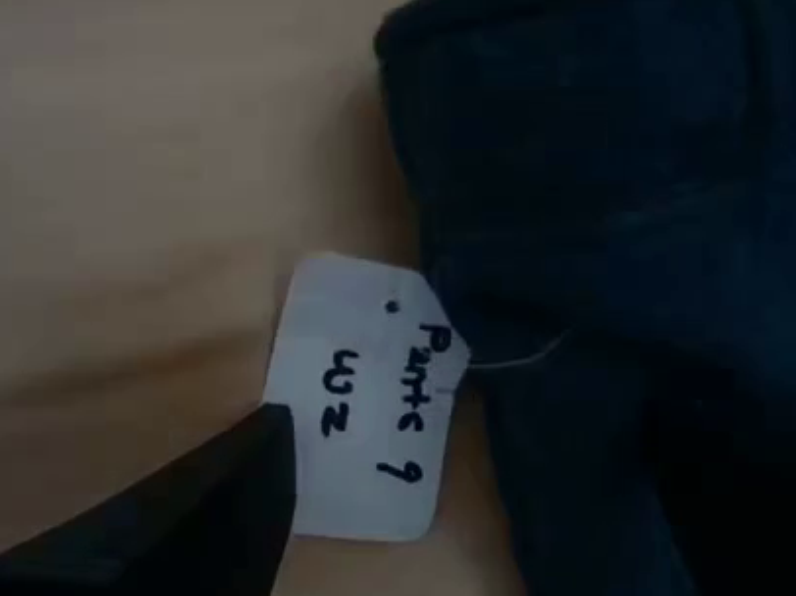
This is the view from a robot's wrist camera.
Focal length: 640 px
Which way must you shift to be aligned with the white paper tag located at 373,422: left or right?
Left
